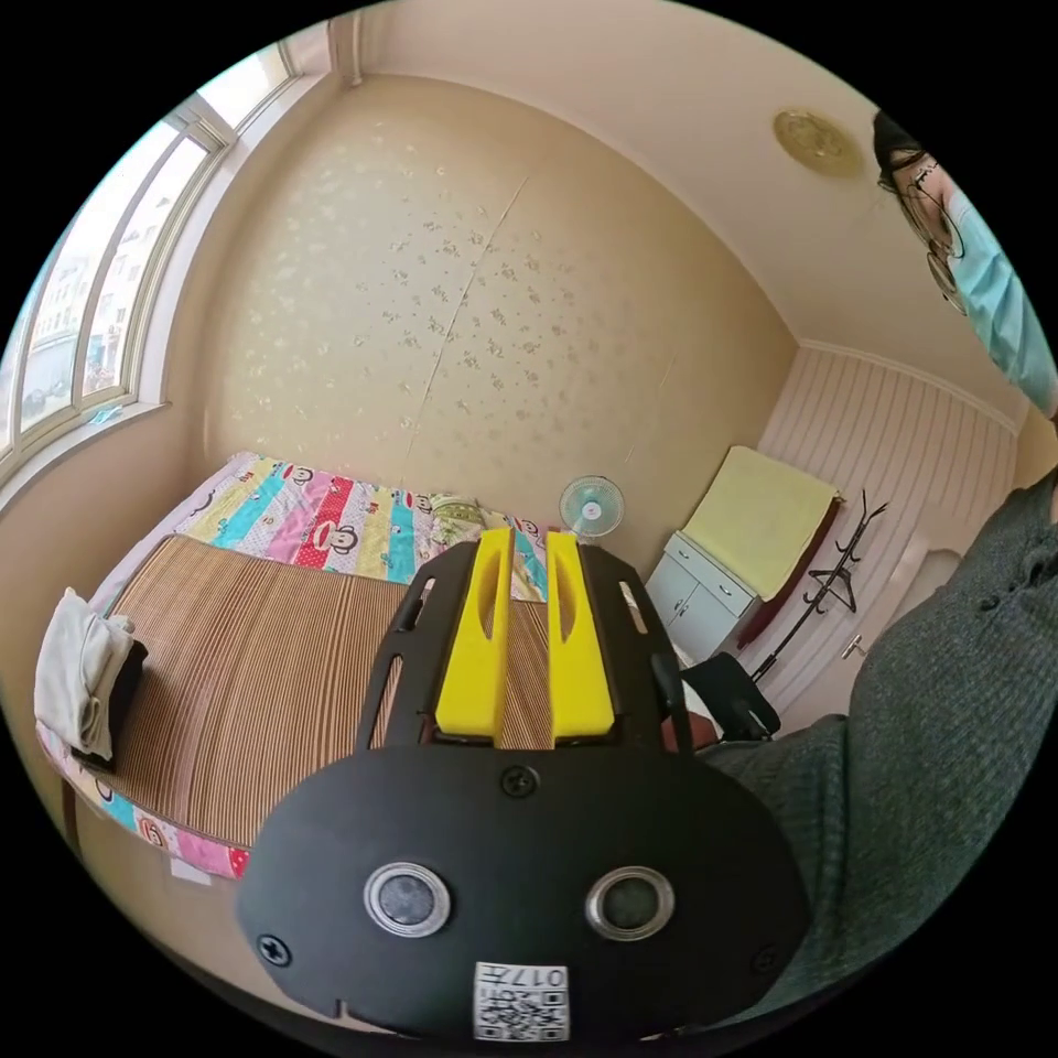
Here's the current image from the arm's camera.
The estimated depth of the fan from the camera is 2.29 m.
Edge to edge, the fan spans 0.49 m.
